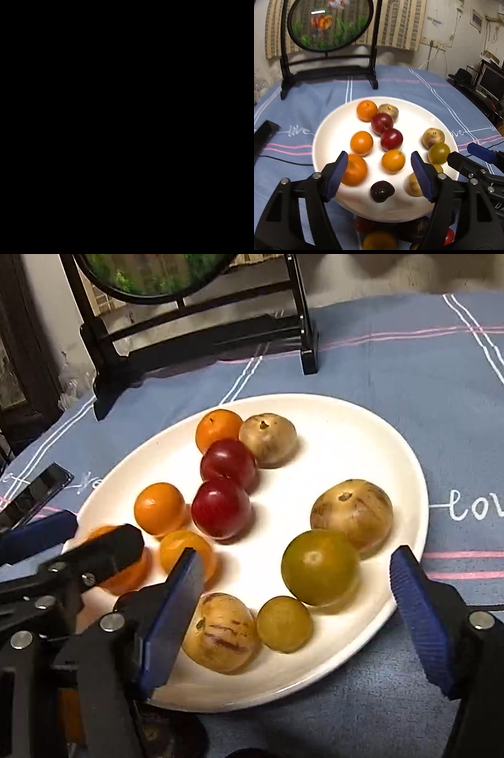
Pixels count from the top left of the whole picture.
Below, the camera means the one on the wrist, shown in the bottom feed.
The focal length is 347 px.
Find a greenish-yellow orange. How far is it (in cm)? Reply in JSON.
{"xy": [319, 567], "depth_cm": 14.9}
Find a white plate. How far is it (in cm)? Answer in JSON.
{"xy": [360, 435], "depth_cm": 24.7}
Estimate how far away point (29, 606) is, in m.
0.073
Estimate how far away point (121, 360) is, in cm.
51.2
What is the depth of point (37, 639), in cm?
6.1
